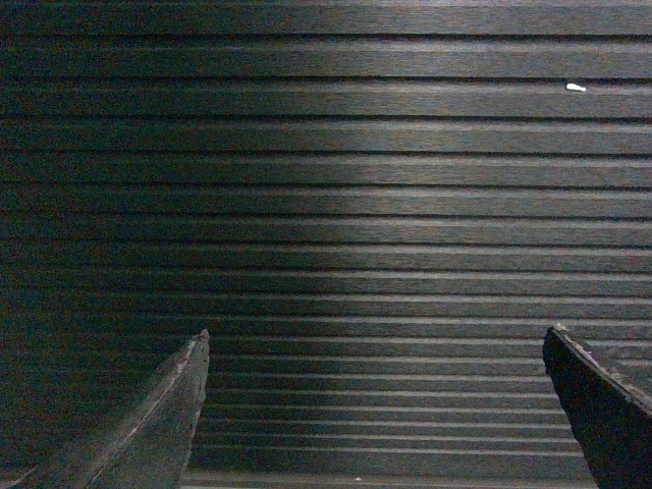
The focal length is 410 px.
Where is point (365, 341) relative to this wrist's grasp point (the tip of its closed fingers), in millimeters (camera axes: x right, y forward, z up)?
(18, 261, -56)

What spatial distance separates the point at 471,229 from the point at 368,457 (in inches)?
10.89

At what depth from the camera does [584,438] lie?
0.274 ft

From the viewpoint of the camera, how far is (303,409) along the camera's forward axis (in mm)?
402

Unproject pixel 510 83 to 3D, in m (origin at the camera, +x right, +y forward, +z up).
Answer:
(0.109, 0.253, 0.105)

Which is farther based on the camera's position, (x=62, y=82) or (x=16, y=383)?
(x=16, y=383)

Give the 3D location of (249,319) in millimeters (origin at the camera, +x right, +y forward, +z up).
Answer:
(-72, 344, -56)

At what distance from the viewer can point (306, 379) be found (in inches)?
15.09

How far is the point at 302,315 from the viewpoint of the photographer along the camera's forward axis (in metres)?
0.345

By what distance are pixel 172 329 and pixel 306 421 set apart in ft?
0.536

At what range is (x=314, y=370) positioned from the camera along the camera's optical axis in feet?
1.240

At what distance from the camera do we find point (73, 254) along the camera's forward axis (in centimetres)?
31.6

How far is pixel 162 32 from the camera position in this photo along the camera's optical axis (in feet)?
0.788

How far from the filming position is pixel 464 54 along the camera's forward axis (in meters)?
0.244

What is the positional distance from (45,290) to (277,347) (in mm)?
196

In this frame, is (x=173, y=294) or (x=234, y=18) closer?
(x=234, y=18)

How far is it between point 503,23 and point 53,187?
0.315 meters

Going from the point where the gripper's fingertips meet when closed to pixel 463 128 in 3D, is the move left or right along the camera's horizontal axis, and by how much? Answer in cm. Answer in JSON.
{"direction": "right", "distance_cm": 7.4}

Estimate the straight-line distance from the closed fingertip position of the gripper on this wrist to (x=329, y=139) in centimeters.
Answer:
19.5

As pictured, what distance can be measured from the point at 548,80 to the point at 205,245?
0.257 metres

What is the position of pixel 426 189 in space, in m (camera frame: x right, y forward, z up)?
(0.064, 0.287, 0.044)

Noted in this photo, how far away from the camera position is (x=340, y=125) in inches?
10.46

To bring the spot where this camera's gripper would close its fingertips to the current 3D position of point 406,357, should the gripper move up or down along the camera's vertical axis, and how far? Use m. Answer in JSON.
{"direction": "down", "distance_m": 0.072}

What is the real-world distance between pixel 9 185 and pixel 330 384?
30.2cm

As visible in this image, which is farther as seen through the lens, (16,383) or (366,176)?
(16,383)
